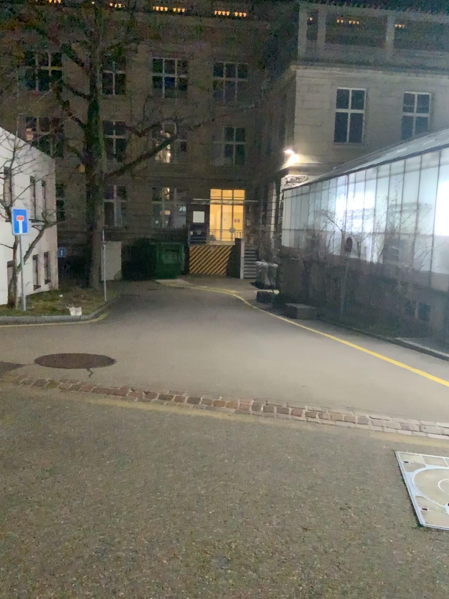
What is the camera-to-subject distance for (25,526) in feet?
9.04

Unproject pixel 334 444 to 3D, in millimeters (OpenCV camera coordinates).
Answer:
(918, 1256, 4125)

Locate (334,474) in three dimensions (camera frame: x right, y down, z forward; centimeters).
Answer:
(80, 131, 359)

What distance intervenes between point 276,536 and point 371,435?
182 centimetres

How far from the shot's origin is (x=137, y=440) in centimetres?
399

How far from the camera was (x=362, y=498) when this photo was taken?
129 inches

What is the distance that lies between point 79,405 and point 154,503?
6.06 feet

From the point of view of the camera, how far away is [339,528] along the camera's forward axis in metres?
2.92

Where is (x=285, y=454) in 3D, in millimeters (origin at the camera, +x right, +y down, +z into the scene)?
(484, 1261, 3902)

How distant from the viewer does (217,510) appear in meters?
3.05

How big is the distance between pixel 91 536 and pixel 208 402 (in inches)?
89.7

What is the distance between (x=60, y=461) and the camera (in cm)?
355

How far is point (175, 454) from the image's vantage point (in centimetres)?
379

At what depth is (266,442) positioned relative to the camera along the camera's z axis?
4.11 metres

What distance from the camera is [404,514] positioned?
3117 mm
